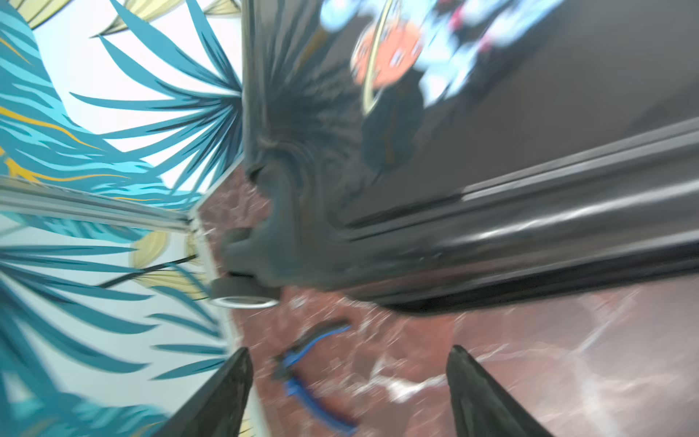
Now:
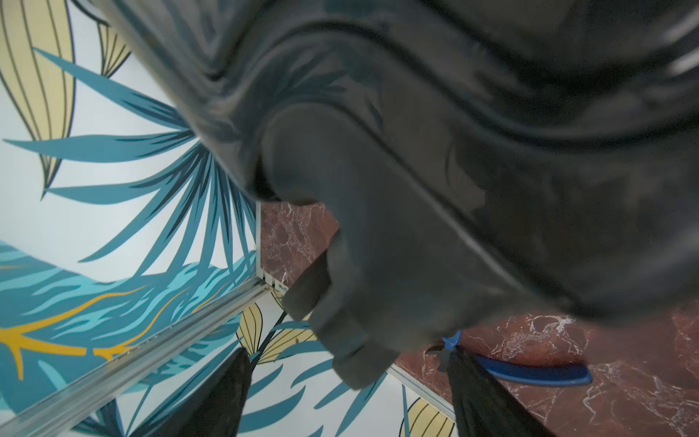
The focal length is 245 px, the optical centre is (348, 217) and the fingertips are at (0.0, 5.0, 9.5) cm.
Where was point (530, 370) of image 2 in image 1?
[323, 413]
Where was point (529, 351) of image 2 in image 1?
[330, 399]
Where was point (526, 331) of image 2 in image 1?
[338, 382]
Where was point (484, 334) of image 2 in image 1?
[314, 369]
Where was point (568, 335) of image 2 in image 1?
[358, 399]
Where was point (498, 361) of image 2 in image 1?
[308, 395]
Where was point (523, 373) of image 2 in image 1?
[318, 410]
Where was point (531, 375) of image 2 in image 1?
[321, 414]
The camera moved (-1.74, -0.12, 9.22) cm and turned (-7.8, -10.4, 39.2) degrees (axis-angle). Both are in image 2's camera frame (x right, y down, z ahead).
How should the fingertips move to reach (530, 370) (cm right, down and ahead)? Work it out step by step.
Match in image 1: (323, 413)
Lens distortion: small, but non-square pixels can throw off triangulation
Estimated depth ~ 25.6 cm
Right of the camera ~ 19.2 cm
Down from the camera ~ 15.1 cm
From the fingertips = (right, down, depth) - fingertips = (19.2, 15.1, 25.6) - (0.0, 5.0, 9.5) = (19.2, 10.1, 16.1) cm
Between the fingers? no
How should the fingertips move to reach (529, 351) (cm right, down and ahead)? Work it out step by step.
Match in image 1: (330, 399)
Lens distortion: small, but non-square pixels can throw off triangulation
Estimated depth ~ 25.8 cm
Right of the camera ~ 19.2 cm
Down from the camera ~ 13.3 cm
From the fingertips = (right, down, depth) - fingertips = (19.2, 13.3, 25.8) - (0.0, 5.0, 9.5) = (19.2, 8.3, 16.3) cm
Between the fingers? no
